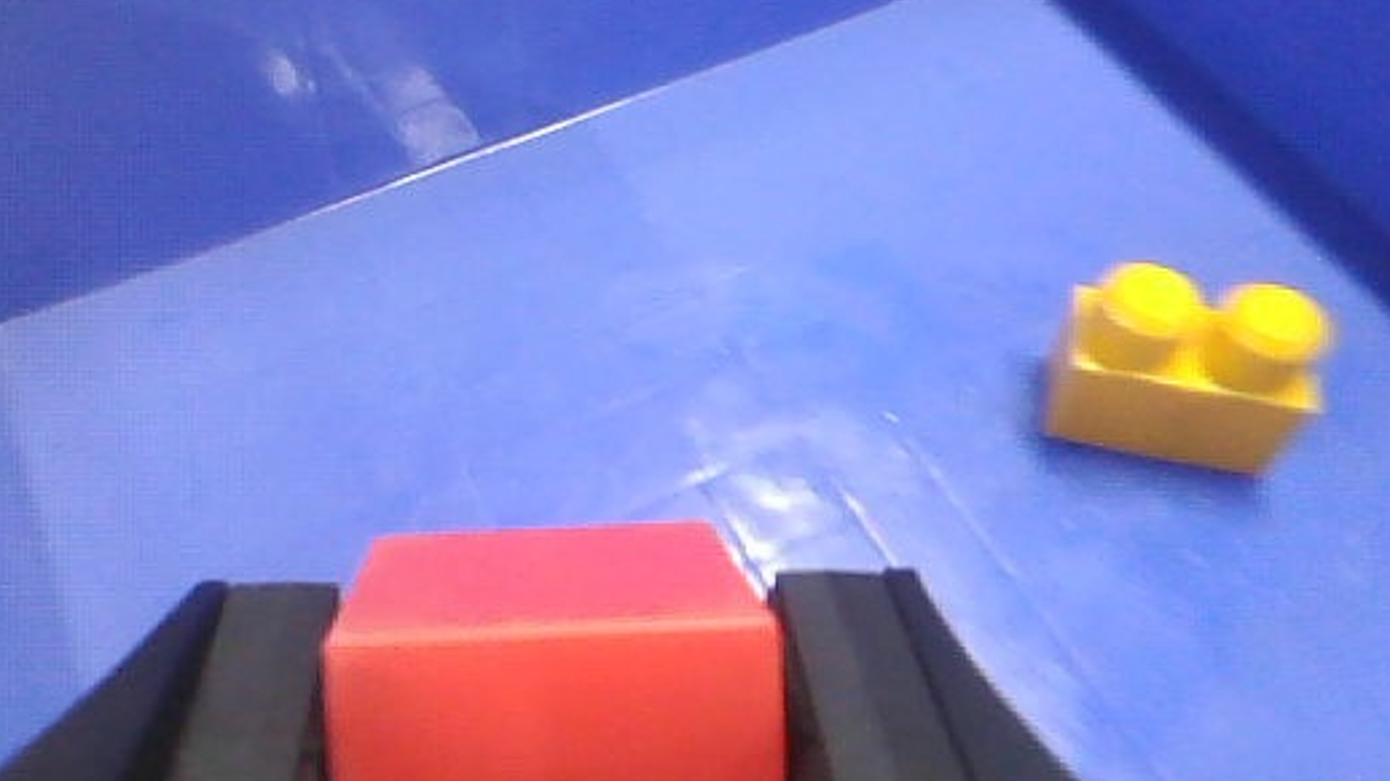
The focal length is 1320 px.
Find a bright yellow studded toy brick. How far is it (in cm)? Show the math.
Position in the image: (1168, 377)
Opposite edges: (1173, 460), (1201, 297)
Span in the image = sqrt((1201 - 1173)^2 + (460 - 297)^2) = 165 px
Actual span ≈ 4.7 cm
Depth = focal length * actual span / span in the image = 1320 * 4.7 / 165 = 37.6 cm
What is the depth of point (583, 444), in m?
0.387
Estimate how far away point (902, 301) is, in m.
0.413
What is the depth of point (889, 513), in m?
0.368
